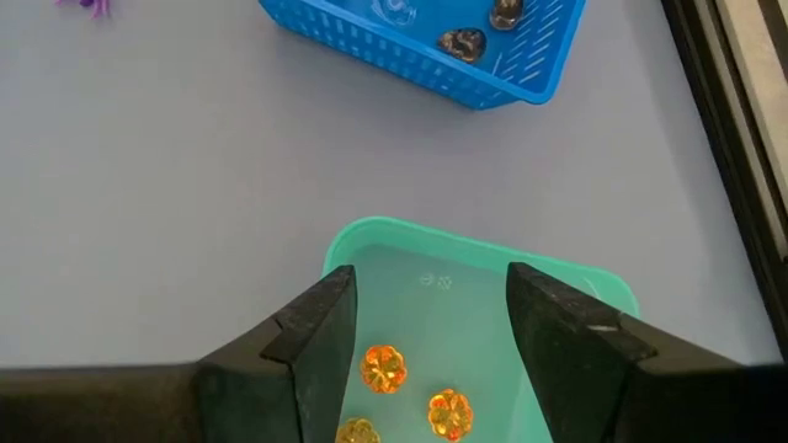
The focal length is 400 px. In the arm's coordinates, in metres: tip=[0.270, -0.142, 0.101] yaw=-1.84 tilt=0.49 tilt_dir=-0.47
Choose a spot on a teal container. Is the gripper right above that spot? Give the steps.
Teal container: pixel (431, 272)
Spot straight below the gripper: (391, 281)
Error right in the picture ≈ 0.021 m
Error up in the picture ≈ 0.005 m
Picture right, in the arm's axes = (cos(yaw), sin(yaw)) = (cos(-1.84), sin(-1.84)) = (-0.266, -0.964)
Picture up, in the arm's axes = (-sin(yaw), cos(yaw)) = (0.964, -0.266)
Move = error right × picture right + error up × picture up = 0.021 × (-0.266, -0.964) + 0.005 × (0.964, -0.266) = (-0.001, -0.022) m
New position = tip + move = (0.270, -0.142) + (-0.001, -0.022) = (0.269, -0.164) m
Length of the move = √((-0.001)² + (-0.022)²) = 0.022 m
Lined up (within 0.02 m)? 0.022 ≥ 0.02, so no
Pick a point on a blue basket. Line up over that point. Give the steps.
Blue basket: pixel (387, 31)
Spot straight below the gripper: (391, 281)
Error right in the picture ≈ -0.009 m
Error up in the picture ≈ 0.103 m
Picture right, in the arm's axes = (cos(yaw), sin(yaw)) = (cos(-1.84), sin(-1.84)) = (-0.266, -0.964)
Picture up, in the arm's axes = (-sin(yaw), cos(yaw)) = (0.964, -0.266)
Move = error right × picture right + error up × picture up = -0.009 × (-0.266, -0.964) + 0.103 × (0.964, -0.266) = (0.102, -0.019) m
New position = tip + move = (0.270, -0.142) + (0.102, -0.019) = (0.372, -0.161) m
Length of the move = √(0.102² + (-0.019)²) = 0.104 m
Already lined up (within 0.02 m)? 0.104 ≥ 0.02, so no
